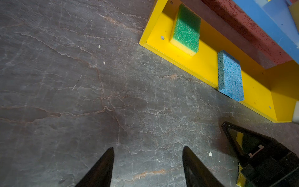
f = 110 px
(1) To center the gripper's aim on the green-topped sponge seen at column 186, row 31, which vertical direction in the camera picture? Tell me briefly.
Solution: Direction: up.
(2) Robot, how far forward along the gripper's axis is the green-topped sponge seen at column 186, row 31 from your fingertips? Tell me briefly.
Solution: That'd be 8.4 inches.
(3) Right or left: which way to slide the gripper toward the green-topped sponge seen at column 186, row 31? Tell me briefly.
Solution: Right, I think.
